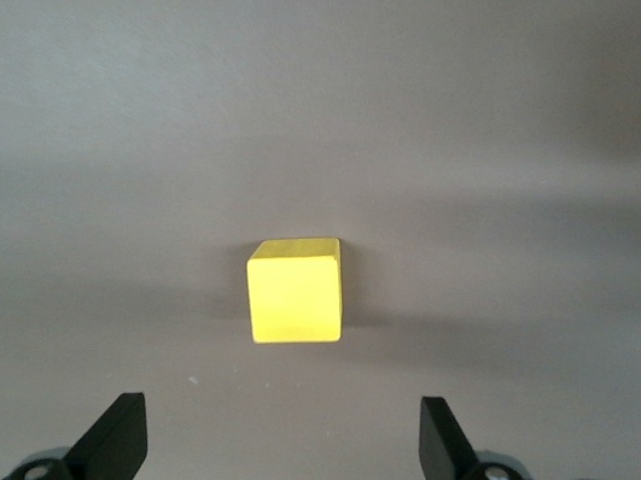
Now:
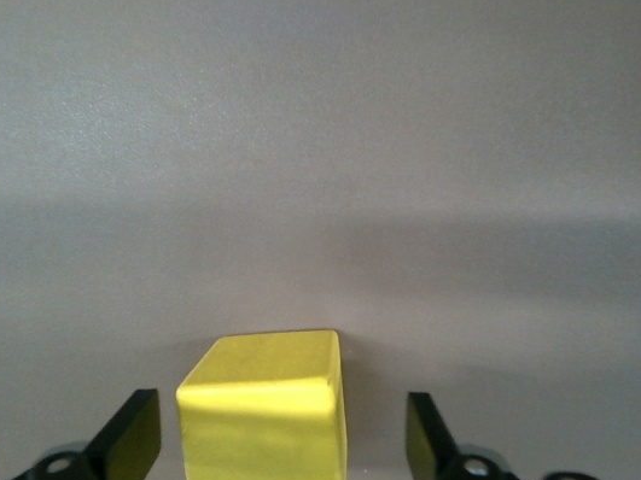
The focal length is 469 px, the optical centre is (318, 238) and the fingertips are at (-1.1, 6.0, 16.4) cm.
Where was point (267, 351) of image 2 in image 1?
[297, 245]
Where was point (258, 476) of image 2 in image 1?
[292, 310]
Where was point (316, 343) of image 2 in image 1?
[327, 242]
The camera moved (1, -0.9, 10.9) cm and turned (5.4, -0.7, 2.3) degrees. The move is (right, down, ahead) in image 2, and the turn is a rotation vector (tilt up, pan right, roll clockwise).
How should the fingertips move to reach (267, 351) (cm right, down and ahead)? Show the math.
Same point in image 1: (297, 245)
Lens distortion: small
Corrected for the turn = (297, 245) rotated by (-5.4, 0.7, -2.3) degrees = (304, 290)
Disparity in y = 290 - 351 = -61 px
Pixels from centre = 290 - 238 = 52 px
Depth = (focal length * move down - pixels from centre * move ahead) / disparity = (469 * (-0.9) - 52 * 10.9) / (-61) = (-422.1 - 566.8) / (-61) = -988.9 / (-61) = 16.2 cm
Right of the camera = (x - centre x) * depth / focal length = (267 - 318) * 16.2 / 469 = -1.8 cm
Down from the camera = (y - centre y) * depth / focal length = (351 - 238) * 16.2 / 469 = 3.9 cm
From the fingertips = (right, down, depth) - fingertips = (-1.8, 3.9, 16.2) - (-1.1, 6.0, 16.4) = (-0.7, -2.1, -0.2) cm
If I closed now, would that point be between the fingertips? no
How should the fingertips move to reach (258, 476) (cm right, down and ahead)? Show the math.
Same point in image 1: (292, 310)
Lens distortion: small
Corrected for the turn = (292, 310) rotated by (-5.4, 0.7, -2.3) degrees = (301, 357)
Disparity in y = 357 - 476 = -119 px
Pixels from centre = 357 - 238 = 119 px
Depth = (focal length * move down - pixels from centre * move ahead) / disparity = (469 * (-0.9) - 119 * 10.9) / (-119) = (-422.1 - 1297.1) / (-119) = -1719.2 / (-119) = 14.4 cm
Right of the camera: about -1.8 cm
Down from the camera: about 7.4 cm
From the fingertips = (right, down, depth) - fingertips = (-1.8, 7.4, 14.4) - (-1.1, 6.0, 16.4) = (-0.7, 1.4, -2.0) cm
If I closed now, would that point be between the fingertips? maybe
